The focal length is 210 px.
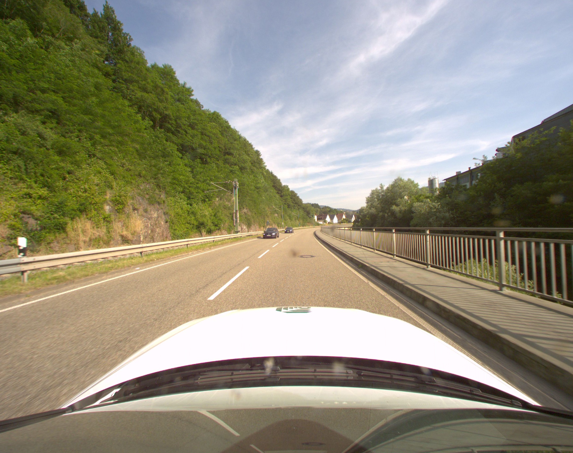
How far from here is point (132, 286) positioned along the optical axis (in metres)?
5.57

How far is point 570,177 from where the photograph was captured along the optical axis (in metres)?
19.8

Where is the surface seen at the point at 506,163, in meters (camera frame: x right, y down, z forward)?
(29.57, -8.37, 29.38)

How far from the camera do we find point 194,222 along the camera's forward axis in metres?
30.9

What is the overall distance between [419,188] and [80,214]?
2324 inches

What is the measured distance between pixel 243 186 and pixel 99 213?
4152 cm

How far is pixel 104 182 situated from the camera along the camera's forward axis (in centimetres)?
1830

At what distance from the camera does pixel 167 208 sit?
87.4 ft

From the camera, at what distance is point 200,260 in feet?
32.2

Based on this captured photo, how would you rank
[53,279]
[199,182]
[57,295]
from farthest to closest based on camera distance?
[199,182] → [53,279] → [57,295]

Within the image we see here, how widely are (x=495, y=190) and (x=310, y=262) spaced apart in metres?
31.2

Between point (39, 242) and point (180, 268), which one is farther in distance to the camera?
point (39, 242)

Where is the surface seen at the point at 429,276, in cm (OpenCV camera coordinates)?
(351, 128, 543)

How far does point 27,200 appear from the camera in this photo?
1288cm

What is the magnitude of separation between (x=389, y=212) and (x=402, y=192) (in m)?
5.57

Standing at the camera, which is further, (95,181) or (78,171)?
(95,181)

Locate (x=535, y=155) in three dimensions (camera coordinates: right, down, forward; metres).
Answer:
(30.49, -8.55, 26.70)

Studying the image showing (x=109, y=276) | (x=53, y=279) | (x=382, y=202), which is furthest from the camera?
(x=382, y=202)

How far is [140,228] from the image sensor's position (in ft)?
66.3

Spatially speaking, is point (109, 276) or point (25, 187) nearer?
point (109, 276)

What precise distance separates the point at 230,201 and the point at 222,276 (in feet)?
147

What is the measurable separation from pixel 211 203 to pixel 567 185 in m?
43.9

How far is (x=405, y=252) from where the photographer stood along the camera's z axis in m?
7.76
